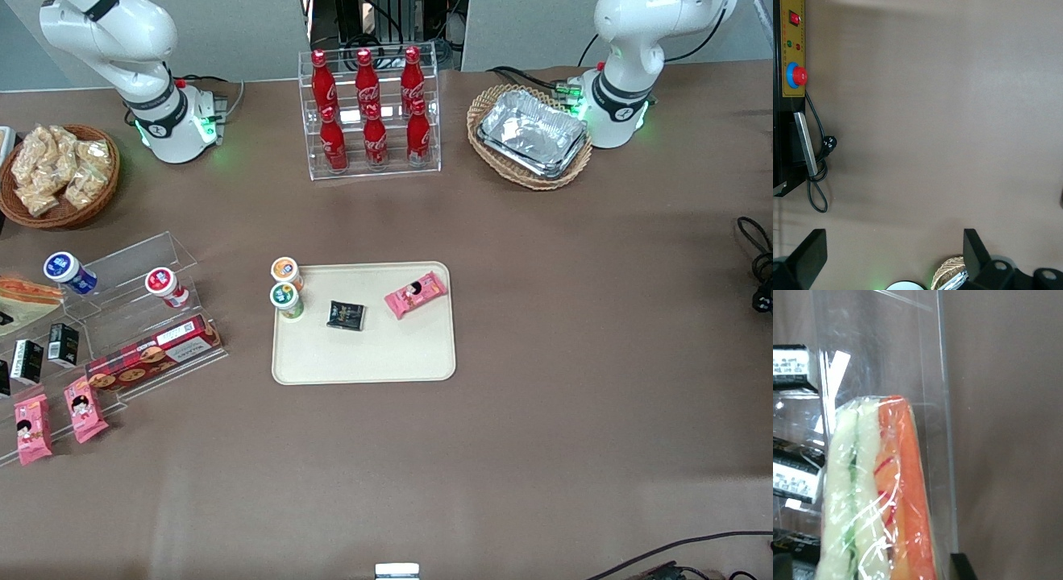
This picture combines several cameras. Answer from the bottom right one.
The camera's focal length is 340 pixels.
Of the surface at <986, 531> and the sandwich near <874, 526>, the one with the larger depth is the surface at <986, 531>.
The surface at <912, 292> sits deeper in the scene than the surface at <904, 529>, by 20.6 centimetres.
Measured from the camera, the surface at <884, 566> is 12.9 centimetres away.
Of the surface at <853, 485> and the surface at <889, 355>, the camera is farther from the surface at <889, 355>.
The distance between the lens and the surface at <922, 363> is 35.1 centimetres.
